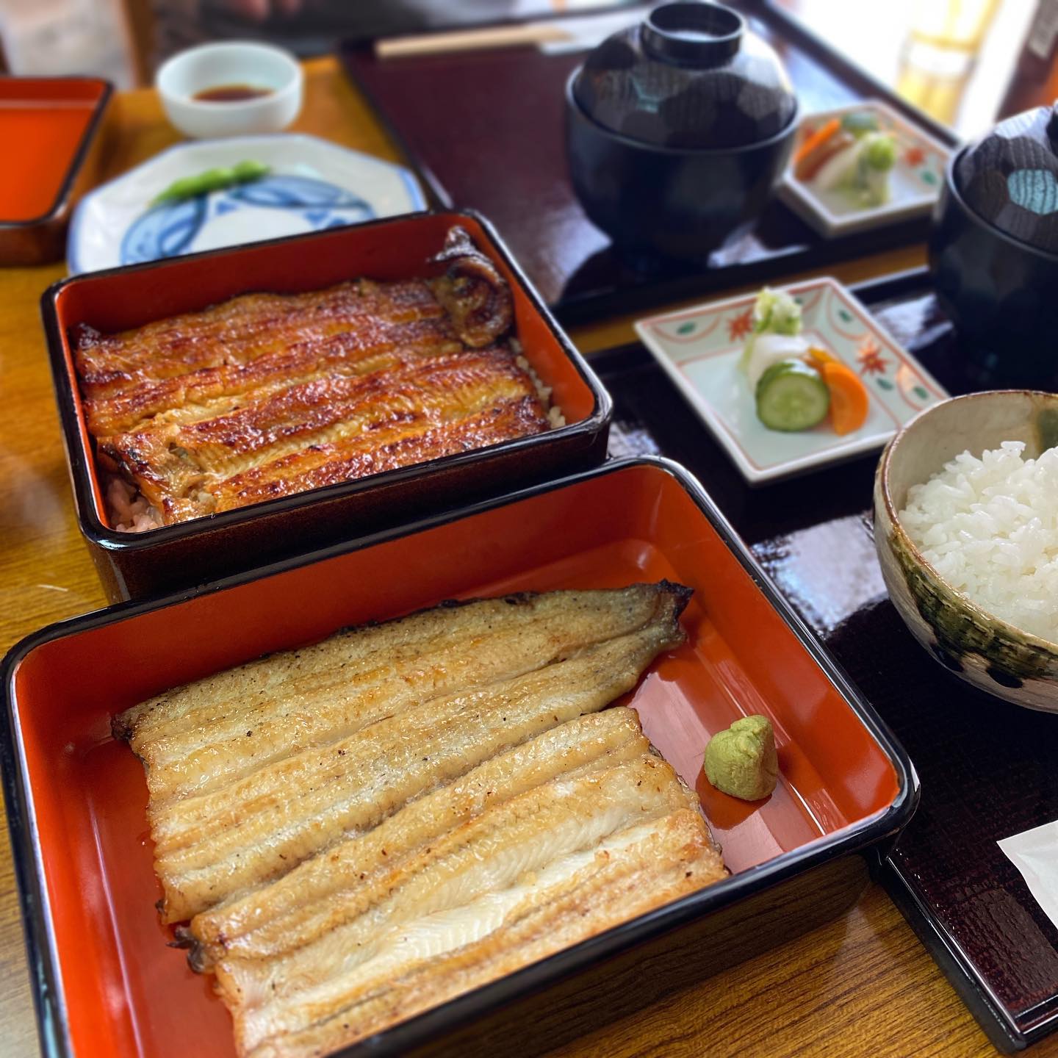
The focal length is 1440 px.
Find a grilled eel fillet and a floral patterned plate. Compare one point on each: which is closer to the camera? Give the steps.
Grilled eel fillet: at (307, 387), depth ≈ 45.8 cm
Floral patterned plate: at (238, 209), depth ≈ 57.0 cm
Comparison: 45.8 < 57.0
Closer to the camera: grilled eel fillet
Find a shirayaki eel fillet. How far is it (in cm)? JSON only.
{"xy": [372, 728], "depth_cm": 39.5}
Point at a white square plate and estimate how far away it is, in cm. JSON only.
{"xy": [731, 394], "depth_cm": 50.6}
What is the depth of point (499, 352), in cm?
47.5
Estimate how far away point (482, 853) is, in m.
0.371
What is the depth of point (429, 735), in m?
0.396
